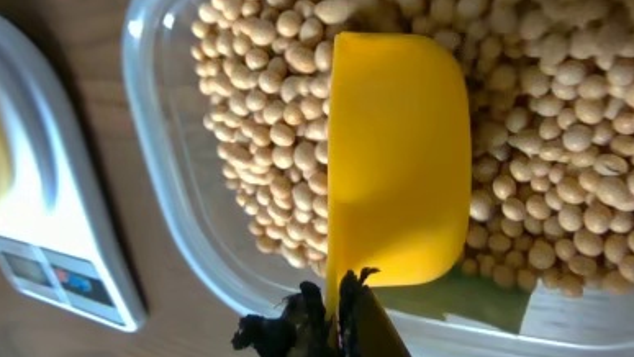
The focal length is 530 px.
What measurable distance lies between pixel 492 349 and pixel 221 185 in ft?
0.322

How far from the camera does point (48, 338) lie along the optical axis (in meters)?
0.483

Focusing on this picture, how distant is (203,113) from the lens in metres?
0.175

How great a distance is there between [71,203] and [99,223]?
0.79 inches

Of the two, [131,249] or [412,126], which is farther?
[131,249]

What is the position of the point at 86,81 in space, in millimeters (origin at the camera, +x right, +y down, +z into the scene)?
(-133, -56, 301)

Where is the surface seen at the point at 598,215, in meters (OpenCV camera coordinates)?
(0.068, 0.009, 0.129)

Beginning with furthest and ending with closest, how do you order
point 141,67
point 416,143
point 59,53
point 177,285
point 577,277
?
point 177,285 → point 59,53 → point 141,67 → point 577,277 → point 416,143

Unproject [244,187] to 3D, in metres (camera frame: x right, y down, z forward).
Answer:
(-0.024, 0.003, 0.182)

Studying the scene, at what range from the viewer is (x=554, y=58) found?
117mm

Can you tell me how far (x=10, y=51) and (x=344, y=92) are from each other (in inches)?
10.03

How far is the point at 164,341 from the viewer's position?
0.369 metres

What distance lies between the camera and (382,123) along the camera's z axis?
0.376 ft

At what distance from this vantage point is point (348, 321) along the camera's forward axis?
80 mm

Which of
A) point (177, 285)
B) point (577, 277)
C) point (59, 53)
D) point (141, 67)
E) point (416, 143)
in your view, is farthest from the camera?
point (177, 285)

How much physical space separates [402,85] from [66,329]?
436 mm

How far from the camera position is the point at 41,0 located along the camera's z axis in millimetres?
295

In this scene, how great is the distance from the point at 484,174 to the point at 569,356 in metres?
0.047

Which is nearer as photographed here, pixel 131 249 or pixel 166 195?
pixel 166 195

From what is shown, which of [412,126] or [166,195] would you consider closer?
[412,126]

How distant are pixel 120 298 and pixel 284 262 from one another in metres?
0.206

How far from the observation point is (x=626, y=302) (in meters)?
0.126

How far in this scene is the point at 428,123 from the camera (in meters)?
0.117
